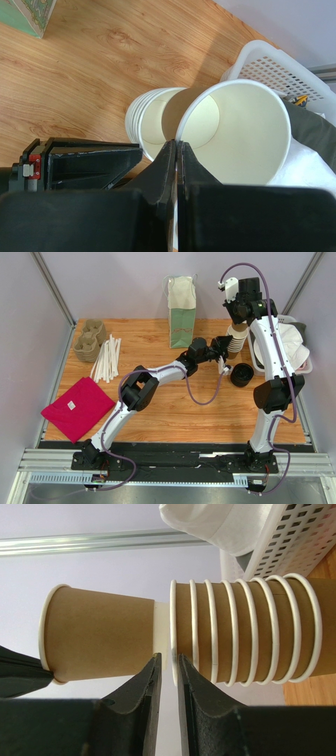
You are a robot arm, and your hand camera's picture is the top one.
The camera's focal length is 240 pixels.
Question: Along the approach axis only, how far from the fingertips to the single lidless brown paper cup at 236,132? No need to be exact.
Answer: 4 cm or so.

Question: Does the single lidless brown paper cup at 236,132 sit on the left-hand side of the gripper in this picture? (yes/no)
Answer: no

